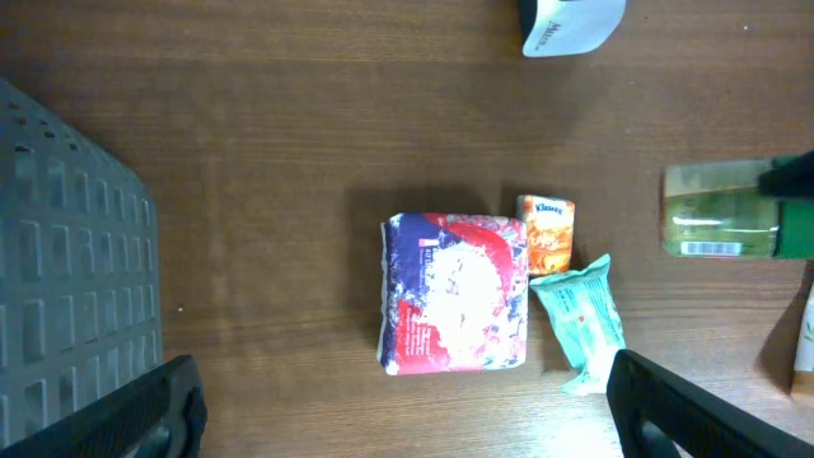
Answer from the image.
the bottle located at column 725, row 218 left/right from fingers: right by 19 cm
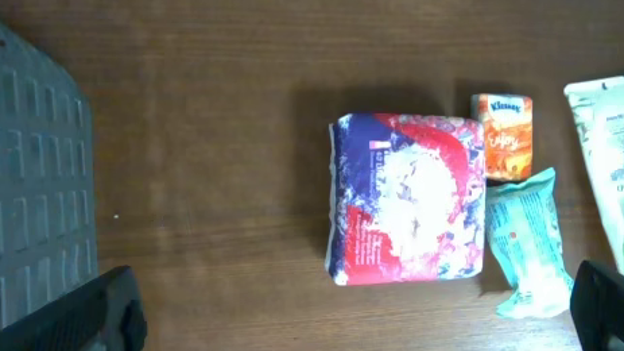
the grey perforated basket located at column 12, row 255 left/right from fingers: left by 19 cm
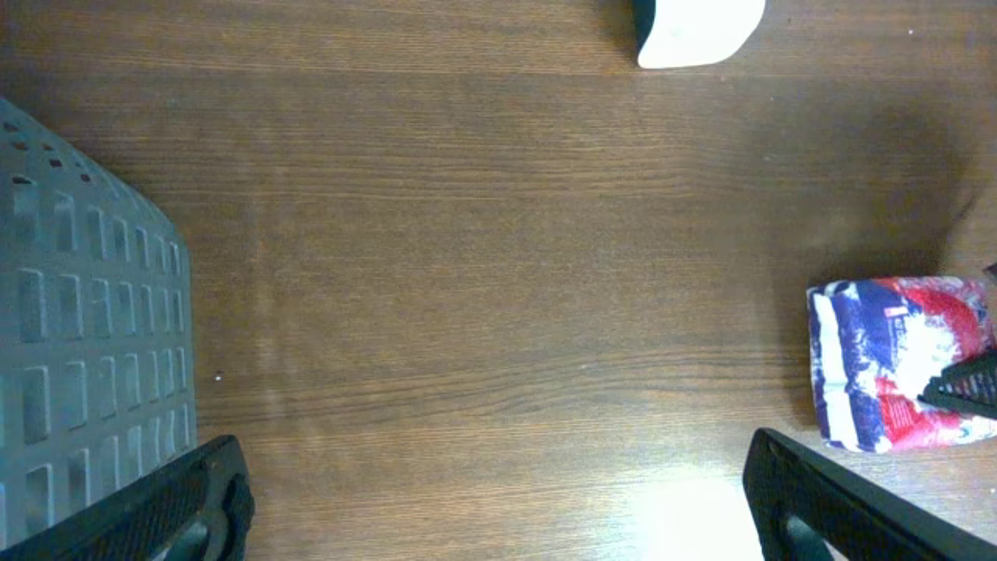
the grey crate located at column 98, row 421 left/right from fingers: left by 18 cm
